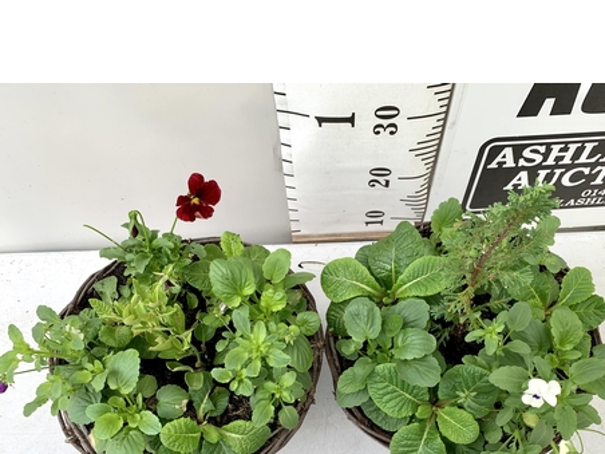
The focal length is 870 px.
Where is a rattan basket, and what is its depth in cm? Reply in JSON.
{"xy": [384, 434], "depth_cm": 108.6}
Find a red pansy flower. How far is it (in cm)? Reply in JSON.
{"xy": [198, 198], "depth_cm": 105.3}
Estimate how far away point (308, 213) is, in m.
1.361
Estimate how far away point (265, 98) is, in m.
1.146
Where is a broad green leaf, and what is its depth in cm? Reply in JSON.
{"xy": [395, 253], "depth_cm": 110.5}
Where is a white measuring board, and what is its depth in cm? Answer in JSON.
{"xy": [359, 156], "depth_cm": 123.4}
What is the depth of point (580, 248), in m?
1.372
